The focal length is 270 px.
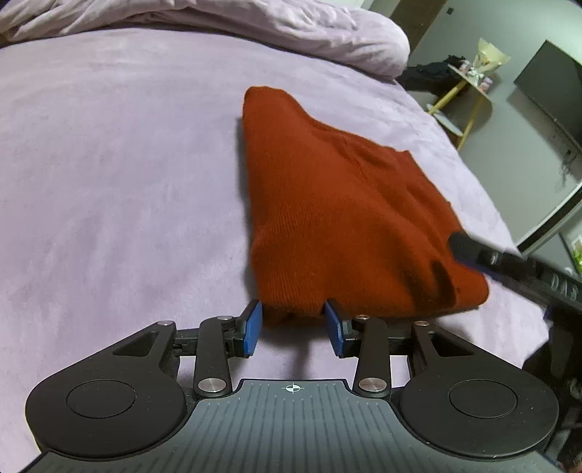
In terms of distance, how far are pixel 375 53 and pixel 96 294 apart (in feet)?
2.864

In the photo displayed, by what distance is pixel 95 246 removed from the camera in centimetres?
16.3

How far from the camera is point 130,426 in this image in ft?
0.135

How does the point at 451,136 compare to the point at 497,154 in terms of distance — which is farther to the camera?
the point at 451,136

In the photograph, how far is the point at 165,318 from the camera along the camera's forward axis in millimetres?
157

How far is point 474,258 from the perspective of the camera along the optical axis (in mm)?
156

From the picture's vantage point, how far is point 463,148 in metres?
1.859

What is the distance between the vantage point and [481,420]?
0.040 meters

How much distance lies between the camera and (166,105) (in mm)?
285

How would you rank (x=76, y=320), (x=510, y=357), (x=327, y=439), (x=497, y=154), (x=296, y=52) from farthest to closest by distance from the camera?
1. (x=497, y=154)
2. (x=296, y=52)
3. (x=510, y=357)
4. (x=76, y=320)
5. (x=327, y=439)

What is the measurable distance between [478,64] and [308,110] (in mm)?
1997

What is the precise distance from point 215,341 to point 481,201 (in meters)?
0.580

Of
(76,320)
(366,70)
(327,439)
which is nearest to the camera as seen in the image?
(327,439)

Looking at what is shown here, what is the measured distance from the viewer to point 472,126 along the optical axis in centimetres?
175.2

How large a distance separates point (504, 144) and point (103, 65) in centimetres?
229.4

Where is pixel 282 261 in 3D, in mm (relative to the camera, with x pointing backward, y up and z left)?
(-166, -12, 5)

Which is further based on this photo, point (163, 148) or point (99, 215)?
point (163, 148)

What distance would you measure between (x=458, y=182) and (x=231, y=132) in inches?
17.33

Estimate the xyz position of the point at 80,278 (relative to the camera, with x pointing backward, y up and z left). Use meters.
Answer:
(-0.146, -0.026, 0.147)

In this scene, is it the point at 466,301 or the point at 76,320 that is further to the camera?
the point at 466,301

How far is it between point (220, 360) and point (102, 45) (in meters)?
0.637

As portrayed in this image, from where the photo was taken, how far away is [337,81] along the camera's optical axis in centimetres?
54.8

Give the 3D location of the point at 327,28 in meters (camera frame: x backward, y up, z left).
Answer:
(-0.610, 0.618, -0.105)
